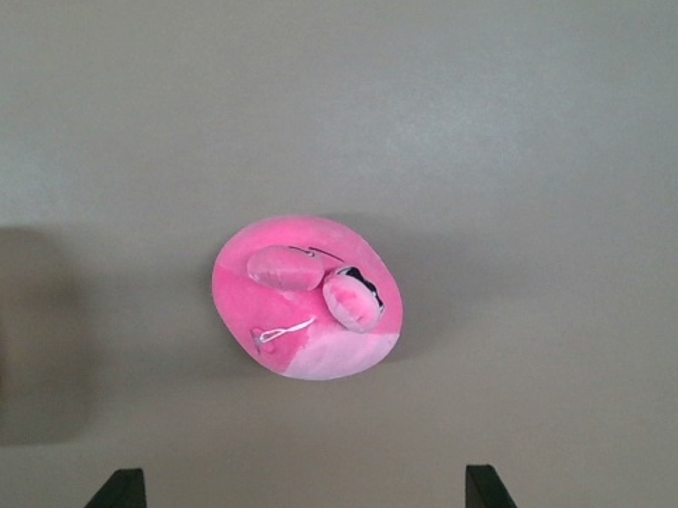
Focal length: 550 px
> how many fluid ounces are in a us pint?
16 fluid ounces
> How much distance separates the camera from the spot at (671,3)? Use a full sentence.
From the viewpoint of this photo, the spot at (671,3) is 541 millimeters away.
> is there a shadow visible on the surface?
yes, there is
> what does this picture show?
a round pink plush toy with two stubby bits and a small white loop sits on a plain grey surface, with two dark gripper tips at the bottom edge.
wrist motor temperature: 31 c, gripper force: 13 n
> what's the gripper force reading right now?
13 n
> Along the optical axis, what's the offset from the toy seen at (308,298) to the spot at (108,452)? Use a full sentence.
The extra depth of the spot at (108,452) over the toy seen at (308,298) is 189 millimeters.
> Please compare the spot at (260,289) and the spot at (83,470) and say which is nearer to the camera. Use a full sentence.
Measured from the camera, the closer of the spot at (260,289) and the spot at (83,470) is the spot at (260,289).
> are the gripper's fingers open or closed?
they're open, with a wide gap between them.
